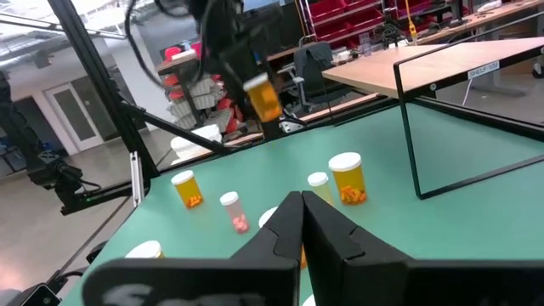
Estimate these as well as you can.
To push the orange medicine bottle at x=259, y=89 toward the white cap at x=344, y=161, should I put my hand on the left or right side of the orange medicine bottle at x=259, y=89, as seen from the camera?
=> left
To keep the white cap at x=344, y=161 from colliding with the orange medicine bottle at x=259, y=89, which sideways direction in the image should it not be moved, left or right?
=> left
